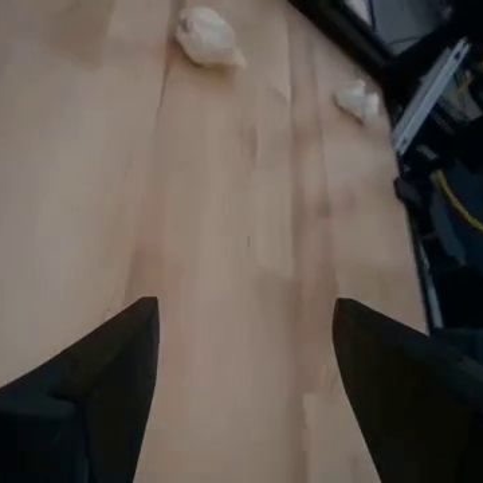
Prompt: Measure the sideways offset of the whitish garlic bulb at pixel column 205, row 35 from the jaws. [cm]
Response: 1.7 left

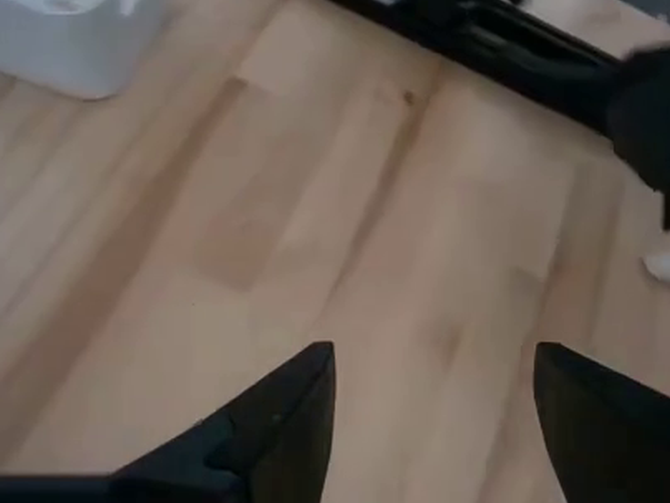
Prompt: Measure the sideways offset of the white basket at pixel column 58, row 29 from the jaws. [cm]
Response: 20.0 left

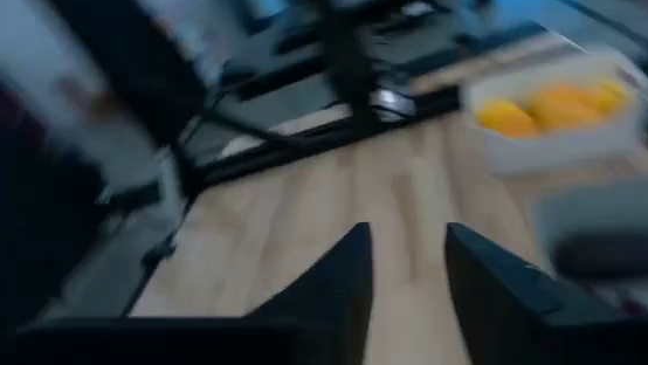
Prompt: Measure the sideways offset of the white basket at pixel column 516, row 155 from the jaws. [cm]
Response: 16.0 right

